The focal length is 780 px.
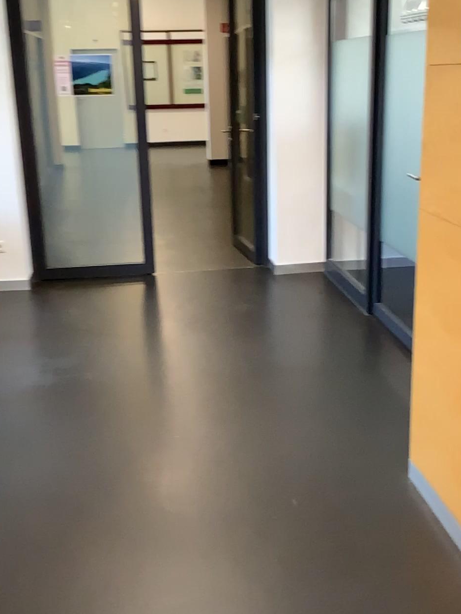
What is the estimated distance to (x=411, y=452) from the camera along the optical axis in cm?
278

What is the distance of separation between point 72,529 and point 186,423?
933 mm

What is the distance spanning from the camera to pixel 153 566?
8.58 feet

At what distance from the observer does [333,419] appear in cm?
365

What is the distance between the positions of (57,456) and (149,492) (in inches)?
20.7

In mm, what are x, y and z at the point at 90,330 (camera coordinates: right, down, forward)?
(-860, 146, 4840)

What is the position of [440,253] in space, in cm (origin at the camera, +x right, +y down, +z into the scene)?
(67, -17, 248)

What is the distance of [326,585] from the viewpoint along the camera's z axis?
2.50m

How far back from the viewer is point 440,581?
2492 millimetres

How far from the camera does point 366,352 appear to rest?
4379mm

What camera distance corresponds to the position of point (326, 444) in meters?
3.40

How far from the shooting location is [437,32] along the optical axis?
2.26m

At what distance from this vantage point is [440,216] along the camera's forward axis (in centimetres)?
244

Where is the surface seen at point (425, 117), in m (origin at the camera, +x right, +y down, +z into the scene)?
(0.59, -0.58, 2.36)
